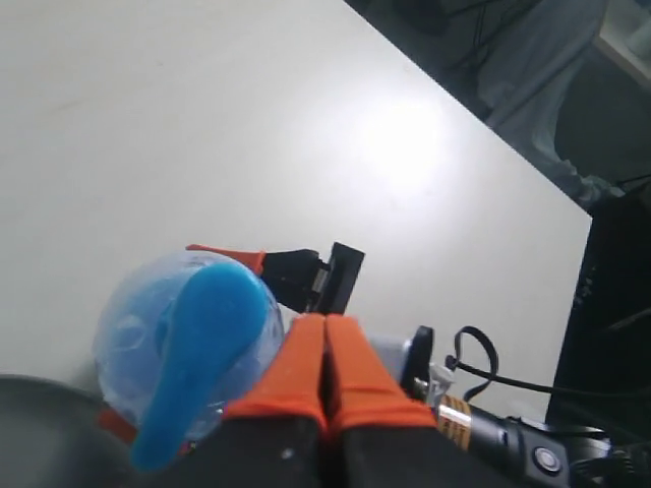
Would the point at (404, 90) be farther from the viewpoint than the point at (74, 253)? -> yes
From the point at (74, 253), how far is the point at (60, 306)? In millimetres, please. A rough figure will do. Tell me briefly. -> Somewhere around 45 mm.
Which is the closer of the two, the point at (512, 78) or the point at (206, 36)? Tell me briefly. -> The nearer one is the point at (206, 36).
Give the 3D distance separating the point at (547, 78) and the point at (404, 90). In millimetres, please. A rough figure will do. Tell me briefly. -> It comes to 993 mm.
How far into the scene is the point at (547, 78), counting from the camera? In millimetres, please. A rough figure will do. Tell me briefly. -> The camera is 1504 mm from the point at (547, 78).
